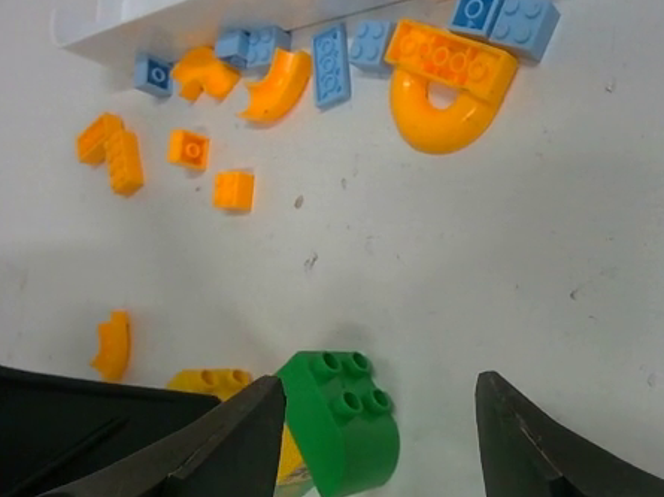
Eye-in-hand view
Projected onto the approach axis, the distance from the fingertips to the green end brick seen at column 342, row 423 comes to 14 mm.
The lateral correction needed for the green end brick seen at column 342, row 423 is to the left.
